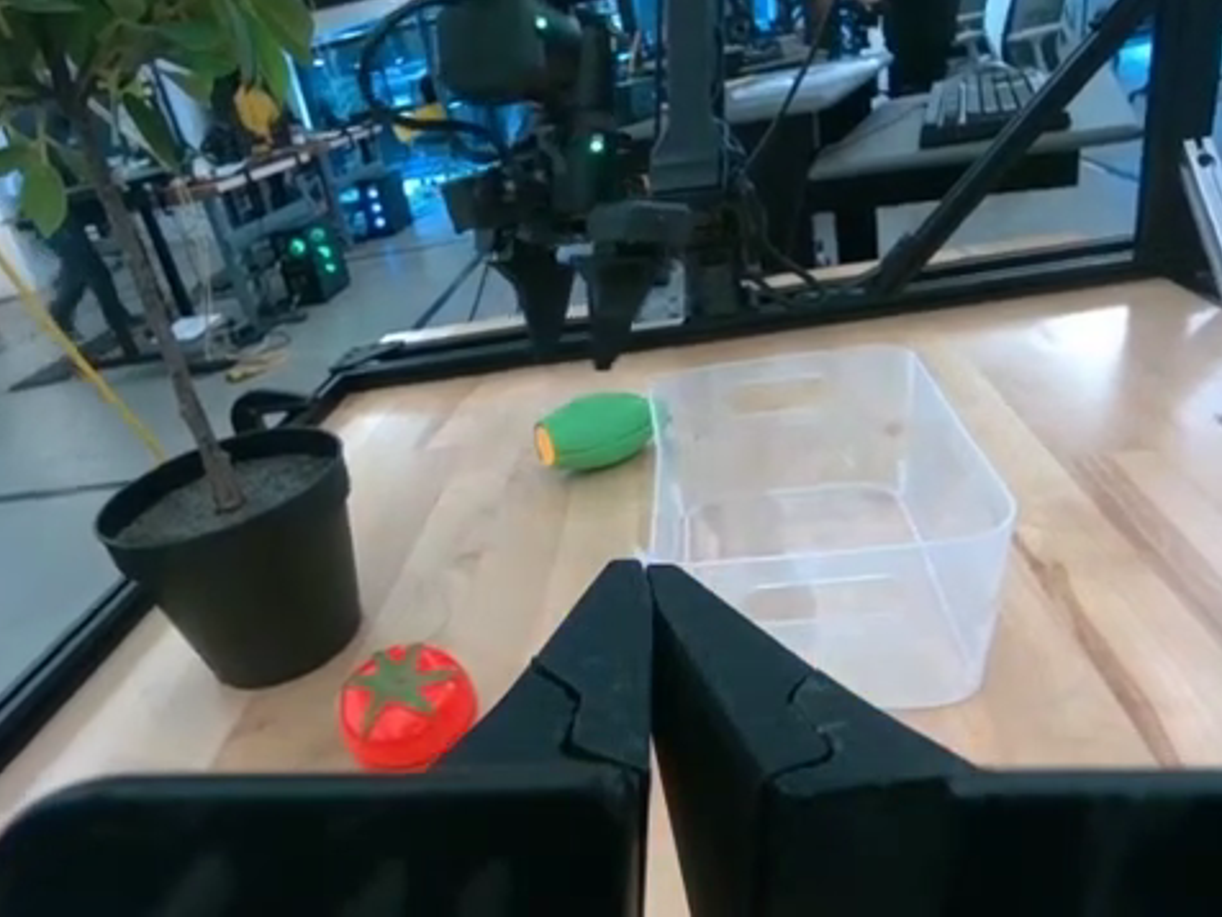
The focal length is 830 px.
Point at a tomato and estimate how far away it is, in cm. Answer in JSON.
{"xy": [406, 689], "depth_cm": 32.8}
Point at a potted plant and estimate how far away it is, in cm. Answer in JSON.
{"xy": [224, 532], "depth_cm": 36.1}
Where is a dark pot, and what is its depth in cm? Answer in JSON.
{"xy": [252, 584], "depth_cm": 37.9}
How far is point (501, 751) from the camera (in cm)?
6.1
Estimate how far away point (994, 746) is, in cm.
30.1
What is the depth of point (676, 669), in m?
0.083
